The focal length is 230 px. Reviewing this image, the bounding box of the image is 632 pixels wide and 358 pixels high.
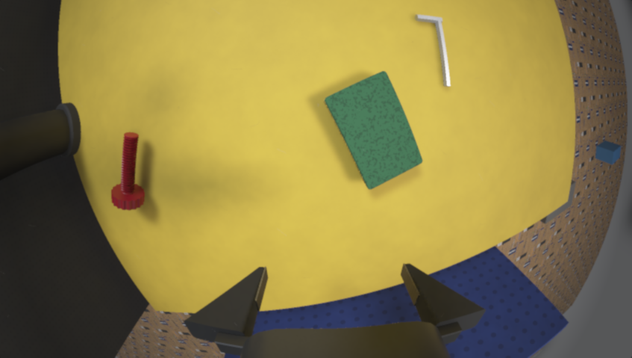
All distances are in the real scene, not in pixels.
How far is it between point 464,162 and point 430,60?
0.415 feet

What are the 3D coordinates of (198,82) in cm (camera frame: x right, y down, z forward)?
(-12.6, -10.3, 20.4)

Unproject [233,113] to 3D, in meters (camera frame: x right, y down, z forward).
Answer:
(-0.085, -0.068, 0.216)

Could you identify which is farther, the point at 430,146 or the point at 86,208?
the point at 86,208

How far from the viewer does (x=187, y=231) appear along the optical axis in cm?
25.9

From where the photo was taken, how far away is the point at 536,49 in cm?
18.0

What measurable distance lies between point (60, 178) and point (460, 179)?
0.638m

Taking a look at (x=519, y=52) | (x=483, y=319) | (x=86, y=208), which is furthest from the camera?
(x=483, y=319)

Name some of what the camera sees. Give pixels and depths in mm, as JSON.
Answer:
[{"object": "hex key", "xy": [441, 44], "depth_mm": 187}, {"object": "bolt", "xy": [127, 190], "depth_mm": 207}, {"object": "sponge", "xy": [374, 129], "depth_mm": 197}]

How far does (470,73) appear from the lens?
20.1 cm

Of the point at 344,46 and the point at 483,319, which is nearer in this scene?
the point at 344,46

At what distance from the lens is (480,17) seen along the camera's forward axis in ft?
0.577

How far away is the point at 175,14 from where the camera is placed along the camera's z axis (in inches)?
6.90

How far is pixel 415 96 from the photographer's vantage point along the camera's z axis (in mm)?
212

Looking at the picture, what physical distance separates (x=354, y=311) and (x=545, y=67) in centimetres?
71.1

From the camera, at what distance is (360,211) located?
0.825ft

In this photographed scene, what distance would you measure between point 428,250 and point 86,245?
579 millimetres

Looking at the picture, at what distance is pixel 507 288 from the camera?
0.418 meters
